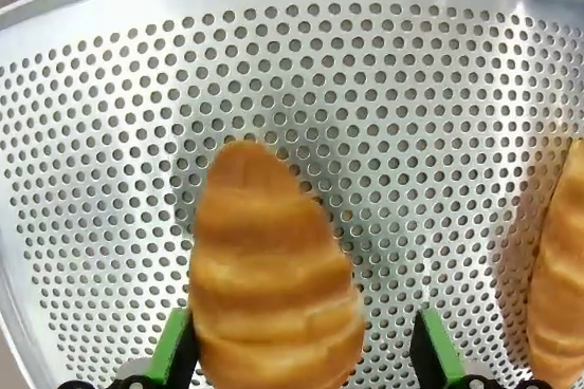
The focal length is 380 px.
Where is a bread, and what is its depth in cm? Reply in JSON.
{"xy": [275, 301], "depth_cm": 12.1}
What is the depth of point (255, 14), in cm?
13.3
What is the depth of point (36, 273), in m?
0.157
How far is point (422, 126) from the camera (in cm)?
14.8
